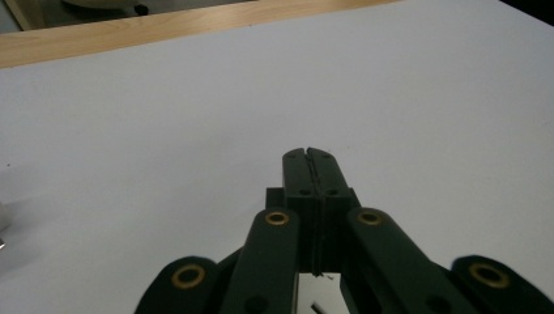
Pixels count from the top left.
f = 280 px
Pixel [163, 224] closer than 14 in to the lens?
Yes.
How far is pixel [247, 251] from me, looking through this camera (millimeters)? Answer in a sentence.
From the lens, pixel [247, 251] is about 61 mm away.
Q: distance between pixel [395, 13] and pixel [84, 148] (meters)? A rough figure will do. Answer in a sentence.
In the real scene, pixel [395, 13] and pixel [84, 148] are separated by 0.36 m, point to point.
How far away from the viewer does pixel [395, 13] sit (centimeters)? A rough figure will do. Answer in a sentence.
Pixel [395, 13] appears at a camera distance of 35 cm.
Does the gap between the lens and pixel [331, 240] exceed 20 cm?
No.
